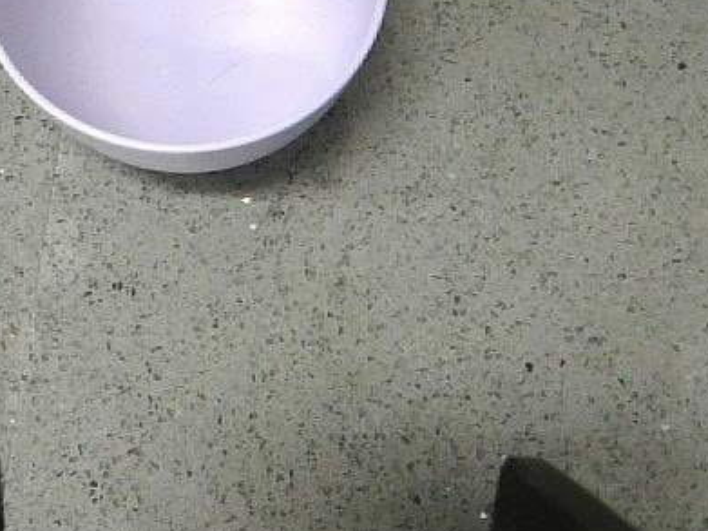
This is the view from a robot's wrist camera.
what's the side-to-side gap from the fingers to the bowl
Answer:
Left: 2 centimetres
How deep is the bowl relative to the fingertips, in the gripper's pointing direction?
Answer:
Approximately 26 centimetres
